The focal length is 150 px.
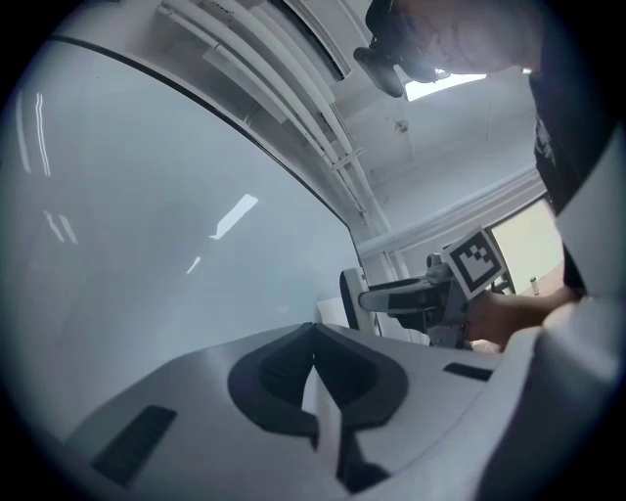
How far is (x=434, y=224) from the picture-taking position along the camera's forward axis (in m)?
1.450

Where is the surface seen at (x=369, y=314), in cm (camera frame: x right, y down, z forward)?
(8.3, 9.6, 20.3)

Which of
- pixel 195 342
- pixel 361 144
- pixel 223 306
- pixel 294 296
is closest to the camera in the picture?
pixel 195 342

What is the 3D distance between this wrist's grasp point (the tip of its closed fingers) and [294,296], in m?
0.098

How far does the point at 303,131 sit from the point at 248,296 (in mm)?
1413

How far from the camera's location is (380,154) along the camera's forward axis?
1975 mm

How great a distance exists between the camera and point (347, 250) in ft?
1.689

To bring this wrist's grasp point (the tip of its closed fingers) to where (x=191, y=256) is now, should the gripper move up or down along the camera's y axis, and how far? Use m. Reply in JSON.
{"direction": "up", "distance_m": 0.048}

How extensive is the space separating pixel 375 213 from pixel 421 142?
152.6 cm

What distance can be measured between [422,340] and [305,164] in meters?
2.559

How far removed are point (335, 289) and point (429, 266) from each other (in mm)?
187

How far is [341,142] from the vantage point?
1.262 metres

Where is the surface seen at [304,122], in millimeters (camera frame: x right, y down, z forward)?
(-79, -1086, 1022)

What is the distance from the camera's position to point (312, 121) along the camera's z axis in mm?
1014

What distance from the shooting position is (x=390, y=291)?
0.176 metres

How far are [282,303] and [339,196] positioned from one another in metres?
2.630

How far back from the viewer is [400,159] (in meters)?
2.080

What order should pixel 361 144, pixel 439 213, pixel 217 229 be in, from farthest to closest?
pixel 361 144
pixel 439 213
pixel 217 229

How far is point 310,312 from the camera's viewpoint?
214 millimetres

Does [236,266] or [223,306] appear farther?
[236,266]

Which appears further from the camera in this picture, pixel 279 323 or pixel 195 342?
pixel 279 323

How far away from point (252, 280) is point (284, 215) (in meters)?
0.141

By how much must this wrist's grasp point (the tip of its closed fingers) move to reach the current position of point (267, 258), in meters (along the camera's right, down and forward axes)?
(-0.068, -0.043, 0.076)

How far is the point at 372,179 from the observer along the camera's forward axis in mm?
2272

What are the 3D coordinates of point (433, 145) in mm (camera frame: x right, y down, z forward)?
(2046, -1802, 1782)

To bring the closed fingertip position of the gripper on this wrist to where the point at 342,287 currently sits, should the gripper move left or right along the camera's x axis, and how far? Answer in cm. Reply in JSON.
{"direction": "right", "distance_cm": 3.7}
